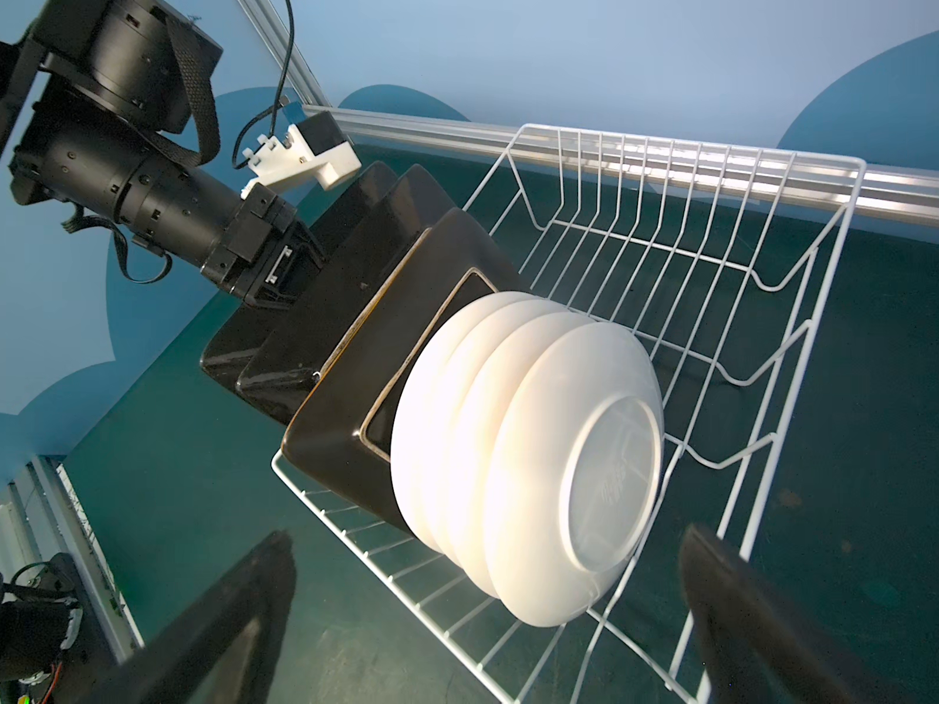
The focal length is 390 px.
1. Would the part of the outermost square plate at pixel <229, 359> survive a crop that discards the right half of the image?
yes
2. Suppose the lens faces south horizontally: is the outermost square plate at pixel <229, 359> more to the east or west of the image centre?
east
